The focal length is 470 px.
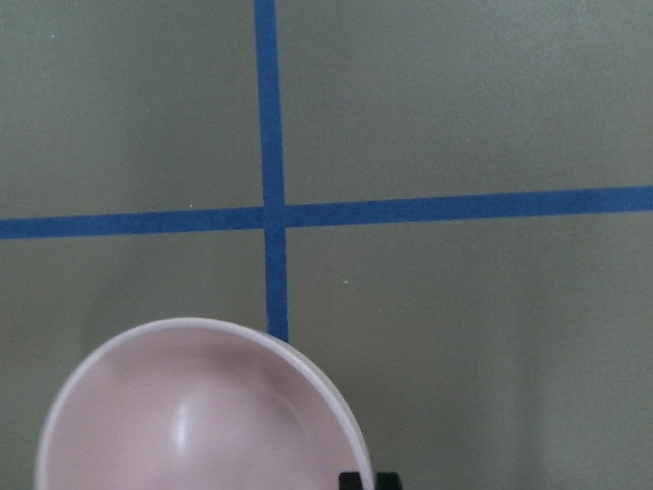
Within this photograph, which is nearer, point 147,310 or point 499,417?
point 499,417

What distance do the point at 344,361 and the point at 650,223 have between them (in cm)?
13.9

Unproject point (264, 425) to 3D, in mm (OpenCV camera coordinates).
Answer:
(-26, 77, 198)

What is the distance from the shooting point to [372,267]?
0.208 m

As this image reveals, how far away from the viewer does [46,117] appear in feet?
0.771

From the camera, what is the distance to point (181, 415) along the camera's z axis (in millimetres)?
196

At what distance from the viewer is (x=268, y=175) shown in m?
0.216

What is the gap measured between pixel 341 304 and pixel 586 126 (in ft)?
0.418

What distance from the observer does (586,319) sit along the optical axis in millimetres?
193

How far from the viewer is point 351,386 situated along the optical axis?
0.682 feet

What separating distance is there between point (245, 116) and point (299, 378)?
0.120 metres

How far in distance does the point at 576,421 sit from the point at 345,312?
0.105 m

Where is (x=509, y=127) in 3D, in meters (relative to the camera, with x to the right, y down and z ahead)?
(0.078, -0.049, 0.200)

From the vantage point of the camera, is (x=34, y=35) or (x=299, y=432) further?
(x=34, y=35)

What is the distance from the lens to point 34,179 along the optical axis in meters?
0.235

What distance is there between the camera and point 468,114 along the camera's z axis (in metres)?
0.202

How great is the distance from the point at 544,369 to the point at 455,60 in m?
0.136

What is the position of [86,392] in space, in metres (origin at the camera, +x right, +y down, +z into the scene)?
(-0.091, 0.056, 0.178)

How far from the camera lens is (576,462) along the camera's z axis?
193 mm

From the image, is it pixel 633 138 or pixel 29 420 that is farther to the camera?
pixel 29 420

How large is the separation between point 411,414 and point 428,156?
0.368ft
